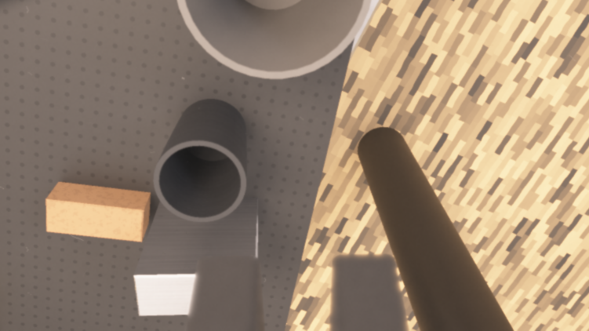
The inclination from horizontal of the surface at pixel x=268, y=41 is 81°.
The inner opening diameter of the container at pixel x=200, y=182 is 0.04m.
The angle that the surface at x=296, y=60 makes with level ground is 81°.
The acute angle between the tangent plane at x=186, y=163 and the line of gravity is 3°.
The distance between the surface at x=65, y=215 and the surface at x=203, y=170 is 0.08m.
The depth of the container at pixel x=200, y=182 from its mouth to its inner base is 0.06m.
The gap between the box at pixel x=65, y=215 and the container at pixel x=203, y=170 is 0.04m.
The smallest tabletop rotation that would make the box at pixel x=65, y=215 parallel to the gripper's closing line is 10°.
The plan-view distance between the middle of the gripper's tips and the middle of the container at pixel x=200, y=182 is 0.07m.
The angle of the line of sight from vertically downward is 26°.
